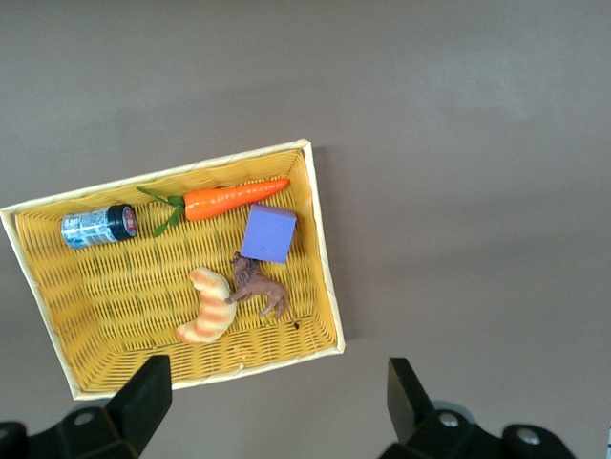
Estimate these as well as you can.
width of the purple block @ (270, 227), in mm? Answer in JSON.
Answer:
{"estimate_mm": 57}
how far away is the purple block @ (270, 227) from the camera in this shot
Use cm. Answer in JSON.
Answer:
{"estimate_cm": 46.9}
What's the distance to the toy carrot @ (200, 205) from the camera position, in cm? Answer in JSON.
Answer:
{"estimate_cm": 48.3}
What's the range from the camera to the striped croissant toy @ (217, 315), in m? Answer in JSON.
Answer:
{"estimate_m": 0.518}
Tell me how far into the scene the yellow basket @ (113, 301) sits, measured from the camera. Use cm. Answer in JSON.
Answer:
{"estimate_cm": 54.1}
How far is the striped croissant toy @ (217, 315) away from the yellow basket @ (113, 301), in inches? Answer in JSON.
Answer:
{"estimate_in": 6.4}
